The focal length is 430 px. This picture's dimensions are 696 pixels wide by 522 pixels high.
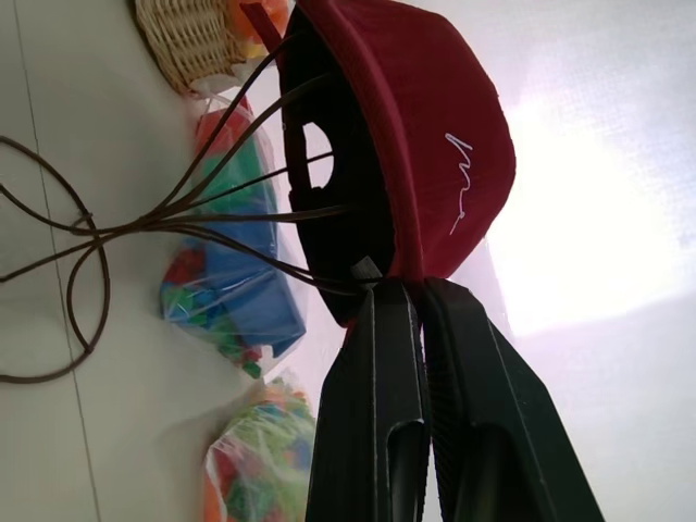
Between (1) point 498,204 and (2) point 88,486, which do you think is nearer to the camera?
(1) point 498,204

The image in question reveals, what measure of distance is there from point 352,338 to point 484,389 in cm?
2.3

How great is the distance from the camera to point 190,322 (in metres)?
0.399

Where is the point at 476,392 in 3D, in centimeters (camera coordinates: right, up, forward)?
(1.9, -1.9, 6.3)

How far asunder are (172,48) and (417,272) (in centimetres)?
49.6

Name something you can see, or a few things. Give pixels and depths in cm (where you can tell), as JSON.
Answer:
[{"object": "cap", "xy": [435, 143], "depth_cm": 13.0}, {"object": "wire cage", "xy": [216, 216]}]

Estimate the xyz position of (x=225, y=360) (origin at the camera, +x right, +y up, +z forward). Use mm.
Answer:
(-148, -125, 532)

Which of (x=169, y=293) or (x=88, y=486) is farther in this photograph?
(x=169, y=293)

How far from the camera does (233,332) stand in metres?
0.457

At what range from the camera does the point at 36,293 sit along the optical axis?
0.261m

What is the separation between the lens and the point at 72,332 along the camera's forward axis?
285mm

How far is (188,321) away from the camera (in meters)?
0.396

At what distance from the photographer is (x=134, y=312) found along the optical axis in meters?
0.364

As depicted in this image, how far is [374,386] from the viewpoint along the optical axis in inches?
2.50

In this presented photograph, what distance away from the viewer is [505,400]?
62mm

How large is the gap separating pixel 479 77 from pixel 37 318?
0.277 m

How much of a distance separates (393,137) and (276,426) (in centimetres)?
44.9

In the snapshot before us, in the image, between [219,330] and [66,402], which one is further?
[219,330]
